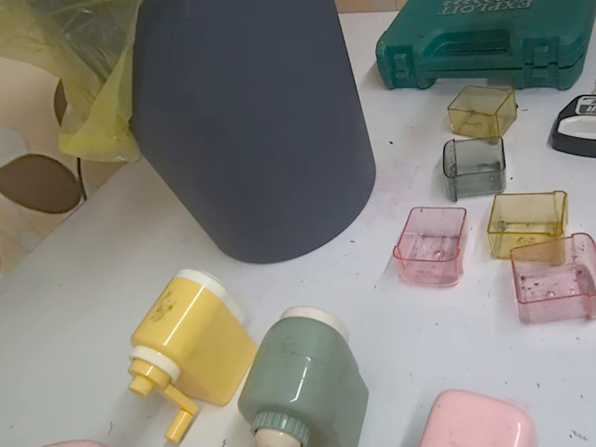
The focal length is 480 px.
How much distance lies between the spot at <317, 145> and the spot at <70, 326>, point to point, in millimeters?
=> Roughly 307 millimeters.
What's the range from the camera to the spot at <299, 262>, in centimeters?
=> I'd say 46.2 centimeters.
